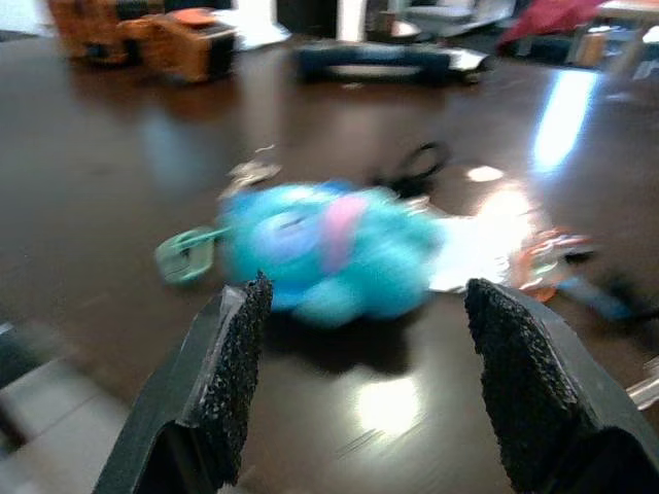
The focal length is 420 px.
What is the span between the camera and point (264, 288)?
0.11 meters

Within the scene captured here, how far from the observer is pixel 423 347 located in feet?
0.69

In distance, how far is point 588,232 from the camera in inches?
11.49

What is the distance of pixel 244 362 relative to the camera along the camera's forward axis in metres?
0.09

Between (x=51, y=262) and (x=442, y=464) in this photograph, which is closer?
(x=442, y=464)

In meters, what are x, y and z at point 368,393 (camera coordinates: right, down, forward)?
(0.017, 0.068, 0.187)

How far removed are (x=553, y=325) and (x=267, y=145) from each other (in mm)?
359

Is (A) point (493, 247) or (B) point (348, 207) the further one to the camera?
(A) point (493, 247)

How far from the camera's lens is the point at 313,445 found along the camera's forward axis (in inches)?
6.60

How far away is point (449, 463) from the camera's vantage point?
0.533ft

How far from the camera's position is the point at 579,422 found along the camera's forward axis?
0.07 m

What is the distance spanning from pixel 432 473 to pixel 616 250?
0.20 metres

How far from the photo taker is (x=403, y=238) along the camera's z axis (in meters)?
0.21

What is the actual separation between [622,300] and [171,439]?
0.25 meters

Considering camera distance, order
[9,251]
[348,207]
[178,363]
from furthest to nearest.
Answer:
[9,251] → [348,207] → [178,363]

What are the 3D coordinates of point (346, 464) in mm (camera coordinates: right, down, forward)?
(6, 86, 161)

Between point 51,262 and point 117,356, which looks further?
point 51,262

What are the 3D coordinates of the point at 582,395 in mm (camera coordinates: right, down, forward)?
(41, 25, 68)

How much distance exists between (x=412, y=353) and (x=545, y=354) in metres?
0.13

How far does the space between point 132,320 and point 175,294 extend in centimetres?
2.5

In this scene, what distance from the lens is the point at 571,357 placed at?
0.08 metres

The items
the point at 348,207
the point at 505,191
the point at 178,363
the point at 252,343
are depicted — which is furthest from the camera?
the point at 505,191
